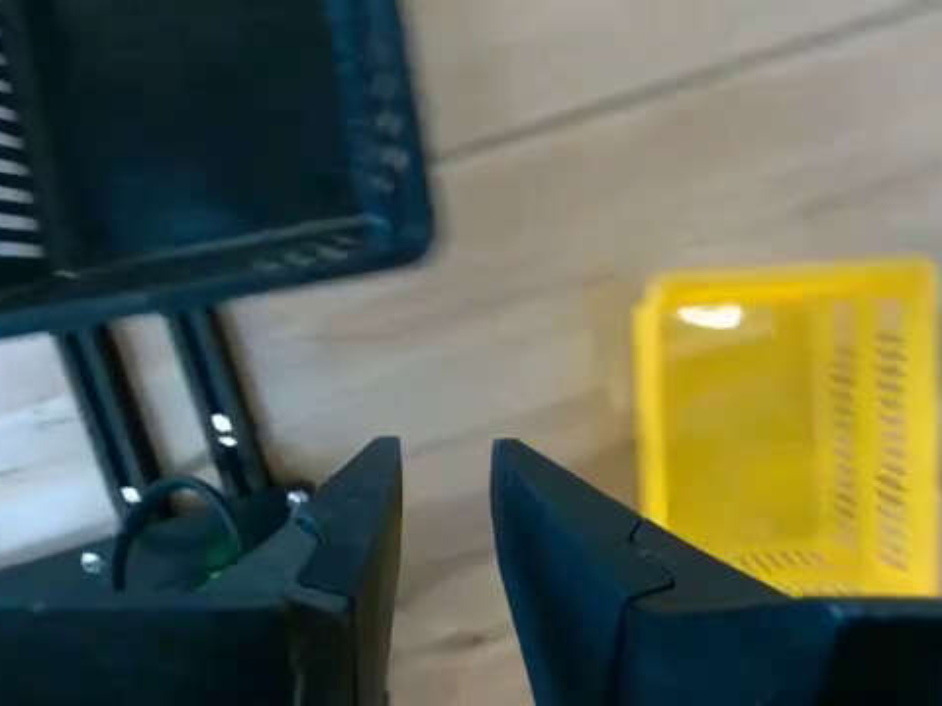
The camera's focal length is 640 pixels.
- Along the viewing direction, how far away is the black basket located at (104, 159)? Tell me briefly.
- 30.4 centimeters, roughly.
- Lateral offset, tool tip to the yellow basket located at (789, 353)? Tell me briefly.
- Just about 18.1 centimeters right.
- Move the end effector until it points at the black basket located at (104, 159) — how far in each direction, sideways and vertical? Tell me briefly.
- Approximately 15.3 centimeters left and 4.2 centimeters up.
- distance camera the yellow basket located at (789, 353)
Answer in a sentence.
- It's 30.9 centimeters away.
